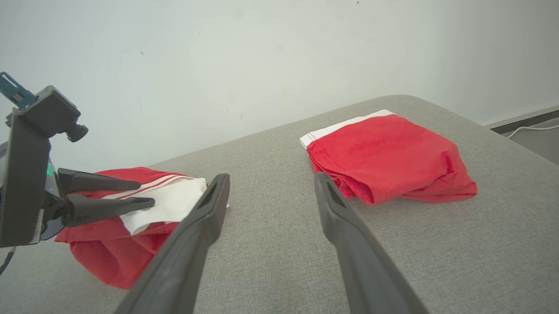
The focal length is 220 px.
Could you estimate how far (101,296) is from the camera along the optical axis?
24.2 cm

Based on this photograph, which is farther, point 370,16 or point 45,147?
point 370,16

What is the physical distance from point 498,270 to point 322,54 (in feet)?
1.825

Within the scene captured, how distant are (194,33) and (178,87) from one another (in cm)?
14.6

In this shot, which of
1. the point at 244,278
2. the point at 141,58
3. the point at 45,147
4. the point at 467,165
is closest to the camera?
the point at 45,147

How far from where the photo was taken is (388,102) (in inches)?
19.16

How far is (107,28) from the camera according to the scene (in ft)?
1.647

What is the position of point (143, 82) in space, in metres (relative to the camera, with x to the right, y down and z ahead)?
(-0.367, -0.199, 0.573)

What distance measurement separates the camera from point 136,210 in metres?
0.231

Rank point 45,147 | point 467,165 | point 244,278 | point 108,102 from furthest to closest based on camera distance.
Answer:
point 108,102
point 467,165
point 244,278
point 45,147

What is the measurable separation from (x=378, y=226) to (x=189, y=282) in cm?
22.2

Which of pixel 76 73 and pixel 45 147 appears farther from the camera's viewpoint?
pixel 76 73

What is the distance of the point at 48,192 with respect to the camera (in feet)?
0.522

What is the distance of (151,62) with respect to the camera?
54.9 cm

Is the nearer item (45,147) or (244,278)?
(45,147)

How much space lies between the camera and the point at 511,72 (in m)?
0.669

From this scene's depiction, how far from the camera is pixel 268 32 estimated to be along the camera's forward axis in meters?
0.540

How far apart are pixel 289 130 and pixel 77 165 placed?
2.371 ft

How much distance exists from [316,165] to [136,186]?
0.233m

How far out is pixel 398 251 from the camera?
8.29 inches

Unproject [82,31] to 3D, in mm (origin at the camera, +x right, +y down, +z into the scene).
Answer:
(-484, -307, 499)

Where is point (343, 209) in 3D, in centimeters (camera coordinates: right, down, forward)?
(2.6, 2.2, 8.7)
